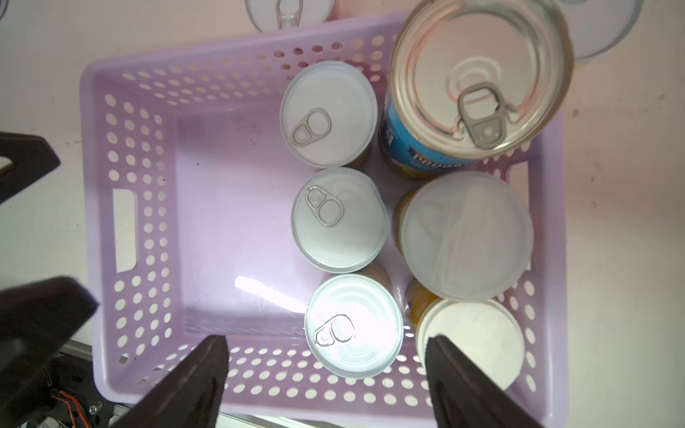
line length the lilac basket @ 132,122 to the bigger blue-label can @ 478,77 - 0.287 m.
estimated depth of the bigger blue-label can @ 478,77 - 0.127 m.
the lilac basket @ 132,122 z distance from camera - 0.229 m.
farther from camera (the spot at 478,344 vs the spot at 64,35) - The spot at 64,35.
